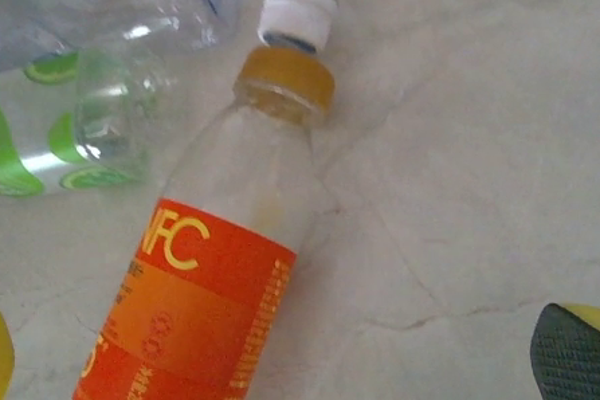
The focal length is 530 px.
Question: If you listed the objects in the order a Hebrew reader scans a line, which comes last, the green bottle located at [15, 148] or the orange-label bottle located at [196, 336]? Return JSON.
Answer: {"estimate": "the green bottle"}

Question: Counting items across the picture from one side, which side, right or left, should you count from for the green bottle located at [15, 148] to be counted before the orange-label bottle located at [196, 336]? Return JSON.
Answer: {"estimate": "left"}

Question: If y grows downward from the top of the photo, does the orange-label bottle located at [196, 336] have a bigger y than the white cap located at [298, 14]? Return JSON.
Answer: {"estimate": "yes"}

